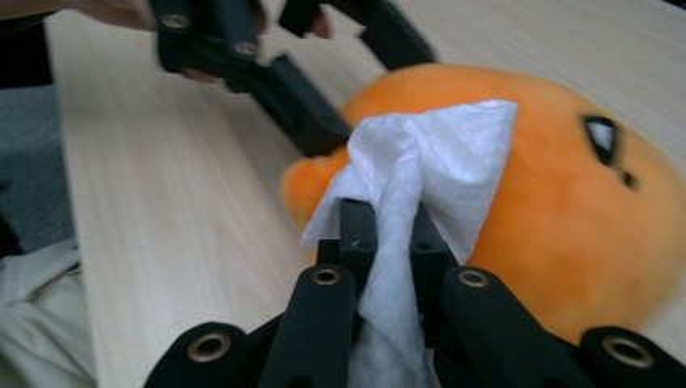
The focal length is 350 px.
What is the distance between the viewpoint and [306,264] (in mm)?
183

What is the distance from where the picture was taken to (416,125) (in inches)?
3.72

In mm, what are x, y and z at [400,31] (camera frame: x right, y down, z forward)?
(27, -75, 162)

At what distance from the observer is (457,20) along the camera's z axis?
353 millimetres

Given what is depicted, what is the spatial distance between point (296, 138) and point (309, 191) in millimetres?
23

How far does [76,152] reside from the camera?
0.226 m

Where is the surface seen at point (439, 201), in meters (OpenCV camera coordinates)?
(0.025, 0.002, 0.092)

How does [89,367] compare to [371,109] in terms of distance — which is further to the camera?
[89,367]

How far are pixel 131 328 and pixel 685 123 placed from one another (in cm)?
38.8

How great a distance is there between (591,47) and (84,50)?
1.500ft

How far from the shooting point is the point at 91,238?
18.8cm

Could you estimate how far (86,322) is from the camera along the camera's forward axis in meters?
0.243

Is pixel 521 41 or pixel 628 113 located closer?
pixel 628 113

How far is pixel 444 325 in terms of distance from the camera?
0.217 ft

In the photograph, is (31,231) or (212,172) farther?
(31,231)

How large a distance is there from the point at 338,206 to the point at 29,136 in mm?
1420

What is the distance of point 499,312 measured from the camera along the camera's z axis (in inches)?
2.29

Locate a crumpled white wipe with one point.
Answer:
(421, 173)
